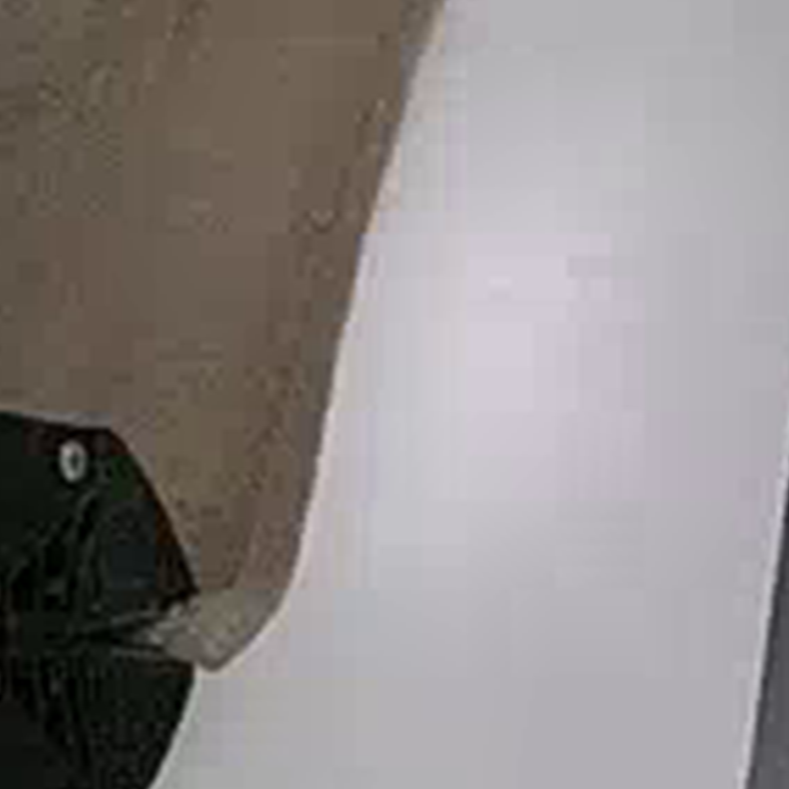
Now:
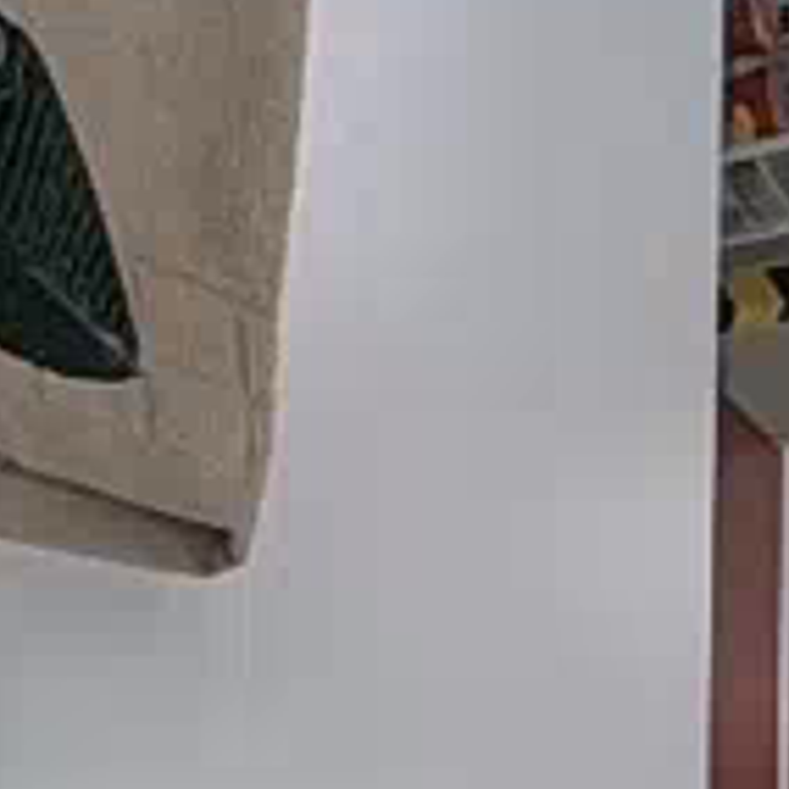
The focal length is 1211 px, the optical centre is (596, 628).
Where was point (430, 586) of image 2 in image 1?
[254, 761]
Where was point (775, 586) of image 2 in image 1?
out of view
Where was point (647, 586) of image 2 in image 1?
out of view
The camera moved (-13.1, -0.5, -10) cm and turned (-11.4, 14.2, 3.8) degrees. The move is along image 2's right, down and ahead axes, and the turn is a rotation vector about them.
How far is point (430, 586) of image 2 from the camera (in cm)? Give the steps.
In image 1: (254, 761)
Lens distortion: small
Without the rotation = (254, 761) rotated by (11.4, -14.2, -3.8) degrees = (-98, 555)
Parallax in x = -98 - 430 = -528 px
Pixels from centre = -98 - 596 = -694 px
Depth = (focal length * move right - pixels from centre * move ahead) / parallax = (1211 * (-13.1) - (-694) * (-10)) / (-528) = (-15864.1 - 6940) / (-528) = -22804.1 / (-528) = 43.2 cm
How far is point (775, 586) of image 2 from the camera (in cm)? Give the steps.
In image 1: out of view, so can't triangulate
Depth: about 326.4 cm
